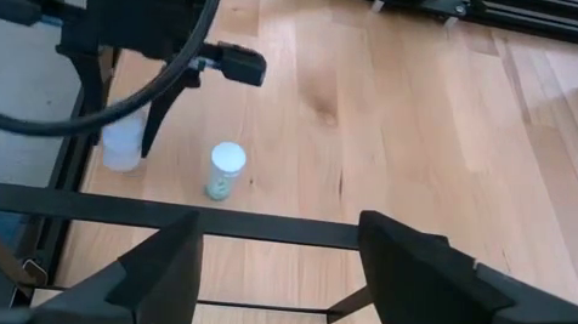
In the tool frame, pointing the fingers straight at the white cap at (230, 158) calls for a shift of 17 mm to the left and 44 mm down.
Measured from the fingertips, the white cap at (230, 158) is 197 mm away.
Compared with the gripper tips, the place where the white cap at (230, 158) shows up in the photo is higher.
